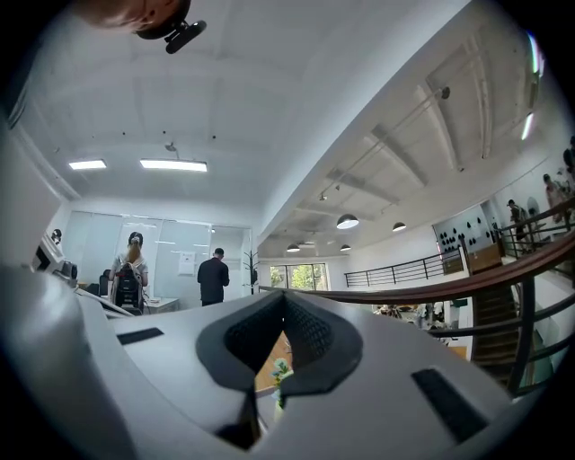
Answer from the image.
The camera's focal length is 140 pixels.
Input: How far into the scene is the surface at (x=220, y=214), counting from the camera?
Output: about 313.9 centimetres
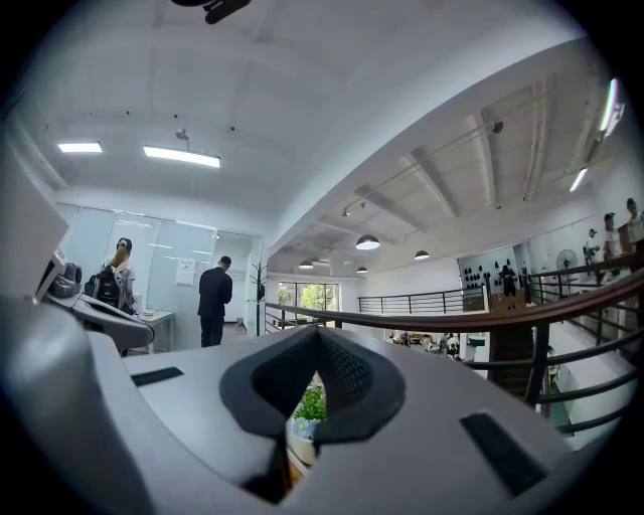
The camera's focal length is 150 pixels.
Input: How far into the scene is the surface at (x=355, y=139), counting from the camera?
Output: about 128.7 centimetres
